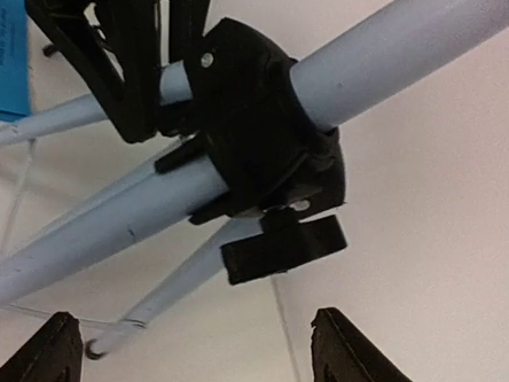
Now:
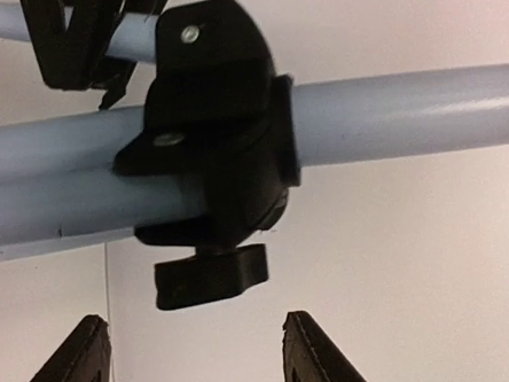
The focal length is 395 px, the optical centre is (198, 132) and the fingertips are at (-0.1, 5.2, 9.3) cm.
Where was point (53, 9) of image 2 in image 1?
[112, 85]
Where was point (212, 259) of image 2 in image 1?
[273, 232]
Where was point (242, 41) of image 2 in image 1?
[242, 48]
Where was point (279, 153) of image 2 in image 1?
[287, 118]
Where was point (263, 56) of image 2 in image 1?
[258, 52]
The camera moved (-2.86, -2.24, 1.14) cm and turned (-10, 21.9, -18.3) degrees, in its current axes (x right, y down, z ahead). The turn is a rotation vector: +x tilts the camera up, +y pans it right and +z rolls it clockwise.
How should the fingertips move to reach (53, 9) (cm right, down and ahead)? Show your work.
Same point in image 1: (112, 85)
Lens distortion: too large to triangulate
Depth by eye ≈ 10.2 cm
Right of the camera ≈ -4.1 cm
Down from the camera ≈ -3.4 cm
From the fingertips = (right, down, depth) − fingertips = (-4.1, -3.4, 10.2) − (-0.1, 5.2, 9.3) = (-4.0, -8.6, 0.9) cm
Between the fingers? no
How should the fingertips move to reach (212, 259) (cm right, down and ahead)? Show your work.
Same point in image 1: (273, 232)
Lens distortion: small
Without the rotation = (273, 232) rotated by (10, -21.9, 18.3) degrees = (98, 156)
Shift in x = 98 − 212 = -114 px
Pixels from centre = 98 − 198 = -100 px
Depth = (focal length × move right − pixels from centre × move ahead) / shift = (395 × (-2.86) − (-100) × 1.14) / (-114) = (-1129.7 − (-114)) / (-114) = -1015.7 / (-114) = 8.9 cm
Right of the camera = (x − centre x) × depth / focal length = (212 − 198) × 8.9 / 395 = 0.3 cm
Down from the camera = (y − centre y) × depth / focal length = (259 − 132) × 8.9 / 395 = 2.9 cm
From the fingertips = (right, down, depth) − fingertips = (0.3, 2.9, 8.9) − (-0.1, 5.2, 9.3) = (0.4, -2.3, -0.4) cm
Between the fingers? no
